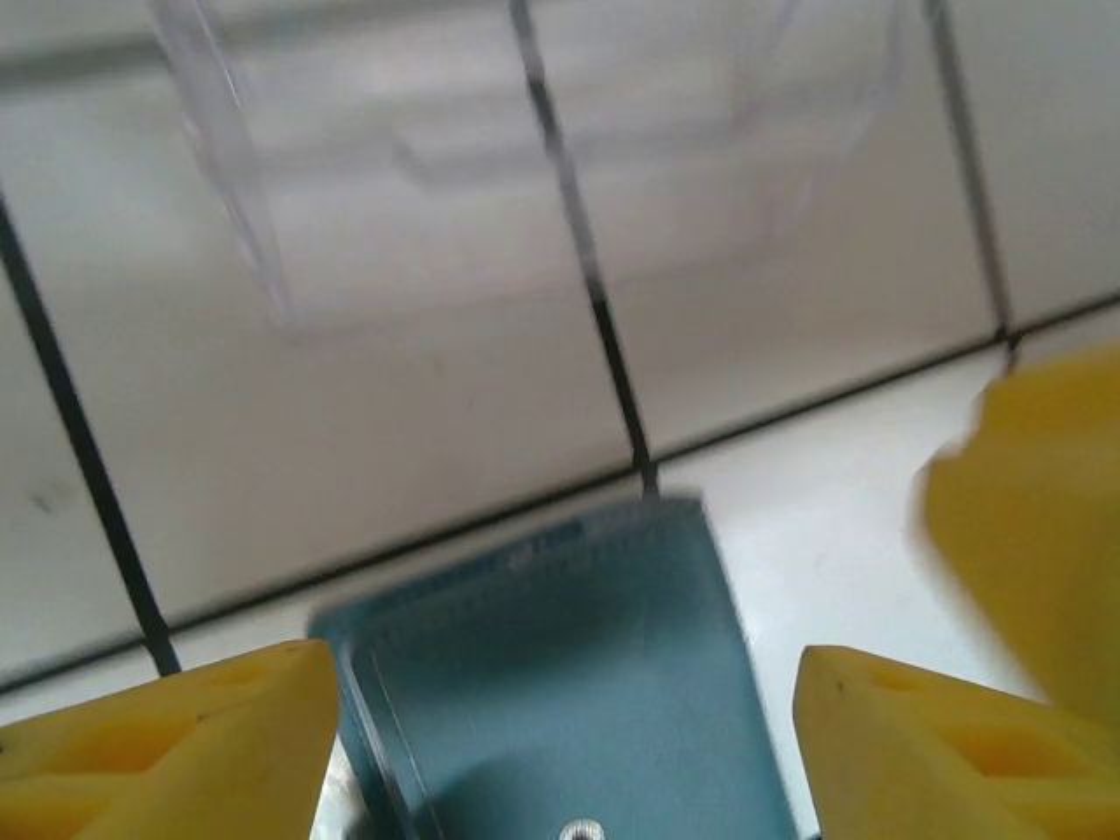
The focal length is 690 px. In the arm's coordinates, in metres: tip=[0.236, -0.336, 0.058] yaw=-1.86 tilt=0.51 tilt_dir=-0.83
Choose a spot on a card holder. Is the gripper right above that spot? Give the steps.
Card holder: at (560, 683)
Going straight down, the gripper lands at: (517, 611)
Offset right in the image ≈ 0.008 m
Offset up in the image ≈ -0.013 m
Image right, in the arm's axes = (cos(yaw), sin(yaw)) = (cos(-1.86), sin(-1.86)) = (-0.285, -0.958)
Image up, in the arm's axes = (-sin(yaw), cos(yaw)) = (0.958, -0.285)
Move = offset right · image right + offset up · image up = 0.008 · (-0.285, -0.958) + (-0.013) · (0.958, -0.285) = (-0.015, -0.004) m
Target = tip + move = (0.236, -0.336) + (-0.015, -0.004) = (0.221, -0.340) m
Distance to move = √((-0.015)² + (-0.004)²) = 0.016 m
Lined up (within 0.02 m)? 0.016 < 0.02, so yes
